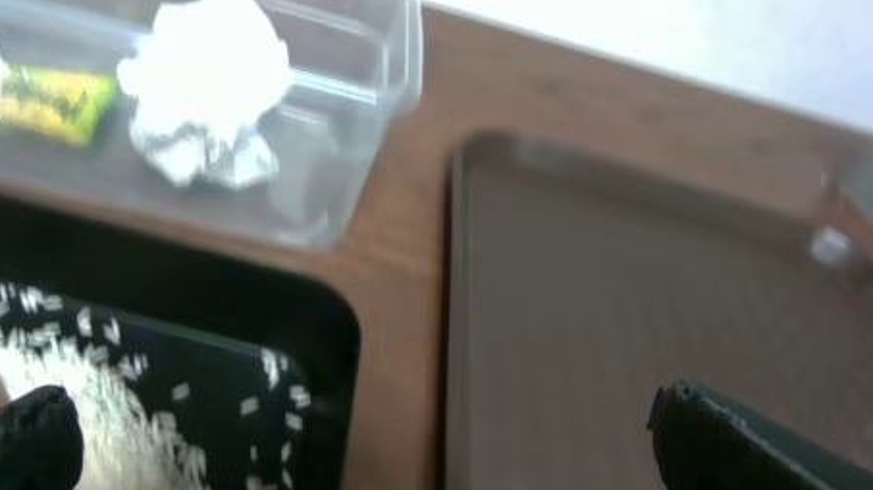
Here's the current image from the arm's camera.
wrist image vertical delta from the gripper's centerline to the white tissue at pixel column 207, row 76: up by 1.0 centimetres
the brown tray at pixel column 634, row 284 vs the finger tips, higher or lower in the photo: higher
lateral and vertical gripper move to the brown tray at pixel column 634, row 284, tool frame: right by 15.3 centimetres; down by 12.6 centimetres
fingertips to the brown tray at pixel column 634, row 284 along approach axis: 22.2 centimetres
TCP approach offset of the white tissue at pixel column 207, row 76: 15.8 centimetres
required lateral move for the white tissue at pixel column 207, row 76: left
